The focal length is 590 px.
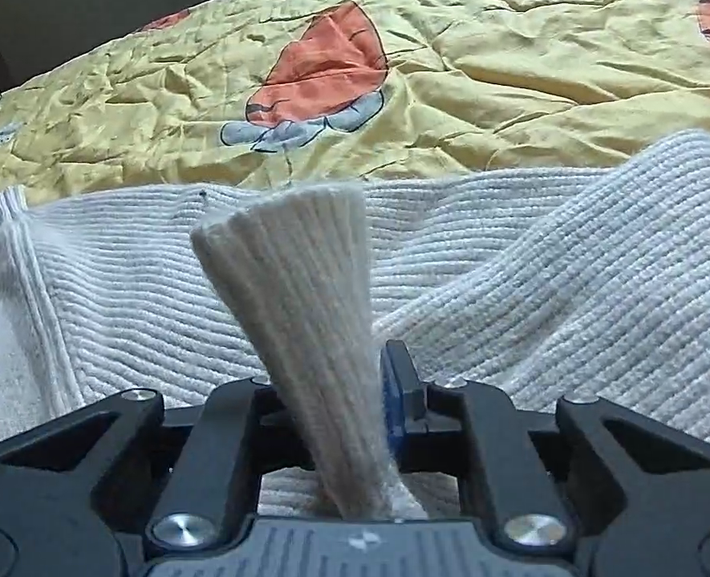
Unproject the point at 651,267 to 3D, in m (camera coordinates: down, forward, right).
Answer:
(-0.003, 0.131, 0.071)

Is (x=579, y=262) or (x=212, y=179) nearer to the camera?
(x=579, y=262)

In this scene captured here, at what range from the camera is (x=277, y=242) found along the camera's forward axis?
0.326 ft

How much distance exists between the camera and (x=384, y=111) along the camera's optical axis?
27.9cm

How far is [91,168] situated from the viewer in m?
0.358

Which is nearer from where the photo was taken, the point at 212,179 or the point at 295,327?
the point at 295,327

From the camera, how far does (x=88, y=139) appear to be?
40.4cm

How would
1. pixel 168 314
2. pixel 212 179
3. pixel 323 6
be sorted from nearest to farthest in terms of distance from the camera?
1. pixel 168 314
2. pixel 212 179
3. pixel 323 6

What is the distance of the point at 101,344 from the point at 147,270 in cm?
4.3

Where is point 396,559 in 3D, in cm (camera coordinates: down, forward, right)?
(2.8, 5.6, 0.4)

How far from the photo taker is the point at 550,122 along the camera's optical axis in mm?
235

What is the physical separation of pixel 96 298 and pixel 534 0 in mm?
315

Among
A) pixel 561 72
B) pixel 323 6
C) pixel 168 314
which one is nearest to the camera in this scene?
pixel 168 314

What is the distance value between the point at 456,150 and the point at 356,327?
0.165 meters

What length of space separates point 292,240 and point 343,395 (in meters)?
0.027

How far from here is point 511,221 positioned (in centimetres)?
18.9

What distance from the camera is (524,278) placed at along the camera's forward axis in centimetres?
15.0

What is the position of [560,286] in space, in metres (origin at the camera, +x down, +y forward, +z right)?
(0.000, 0.144, 0.051)

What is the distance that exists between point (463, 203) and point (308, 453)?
0.130 metres

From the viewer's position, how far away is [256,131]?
319 mm

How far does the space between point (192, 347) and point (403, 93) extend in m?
0.171

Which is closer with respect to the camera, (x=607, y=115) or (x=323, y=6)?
(x=607, y=115)

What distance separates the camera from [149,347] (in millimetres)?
202
